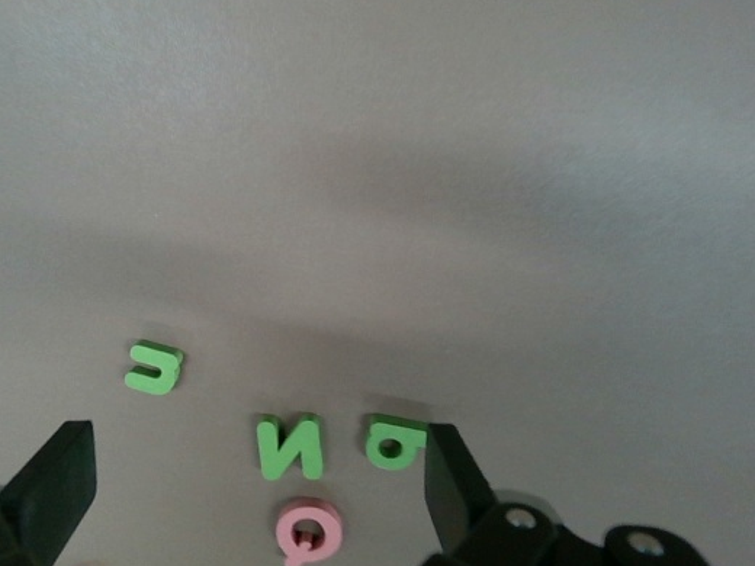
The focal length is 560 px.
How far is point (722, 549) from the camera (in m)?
0.277
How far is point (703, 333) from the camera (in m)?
0.256
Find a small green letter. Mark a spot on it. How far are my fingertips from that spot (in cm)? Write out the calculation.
Where the fingertips would meet: pixel (259, 454), depth ≈ 16.4 cm
Small green letter: pixel (276, 453), depth ≈ 27.5 cm
Ahead = object depth - fingertip depth = 27.5 - 16.4 = 11.1 cm
Right of the fingertips ≈ 0.1 cm
Down from the fingertips ≈ 4.2 cm
Distance = sqrt(ahead^2 + right^2 + down^2) = sqrt(11.1^2 + 0.1^2 + 4.2^2) = 11.9 cm
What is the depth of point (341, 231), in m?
0.258
